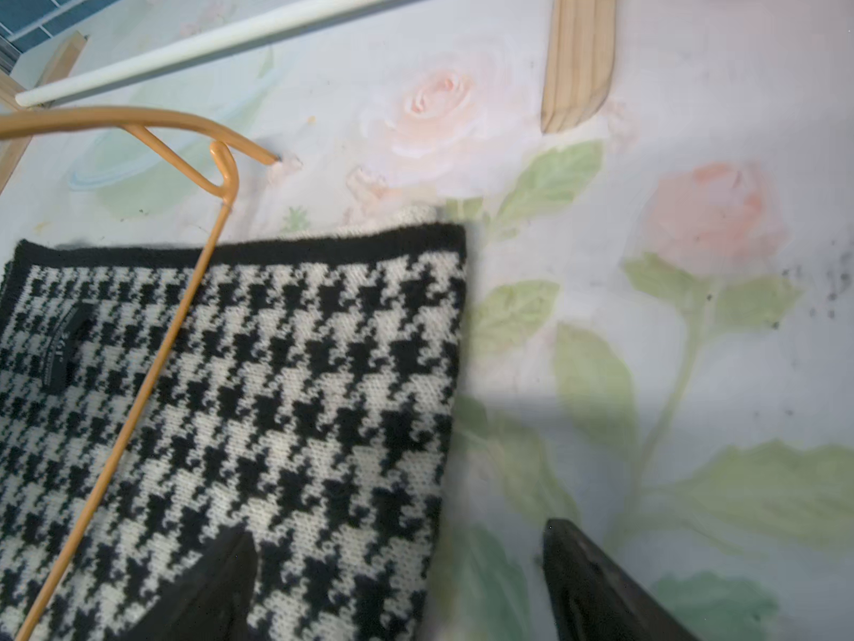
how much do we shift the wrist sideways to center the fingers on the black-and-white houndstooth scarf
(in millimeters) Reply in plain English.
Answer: Close to 46 mm left.
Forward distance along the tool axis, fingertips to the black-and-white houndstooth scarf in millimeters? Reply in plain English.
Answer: The black-and-white houndstooth scarf: 63 mm.
